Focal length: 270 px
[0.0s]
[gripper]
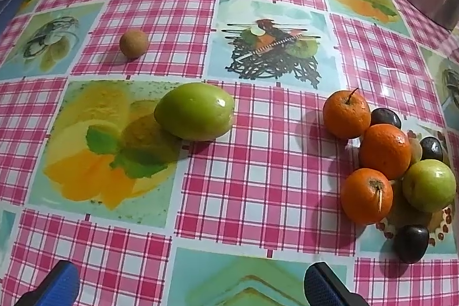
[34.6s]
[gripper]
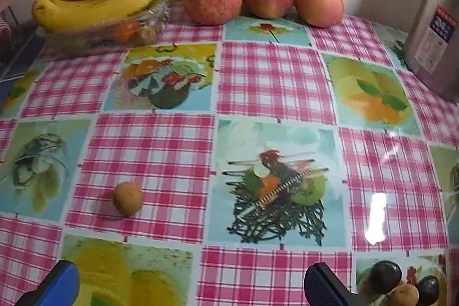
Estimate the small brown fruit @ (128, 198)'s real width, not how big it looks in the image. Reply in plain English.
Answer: It measures about 0.024 m.
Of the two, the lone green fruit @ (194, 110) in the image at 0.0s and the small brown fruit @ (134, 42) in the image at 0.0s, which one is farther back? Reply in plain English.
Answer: The small brown fruit.
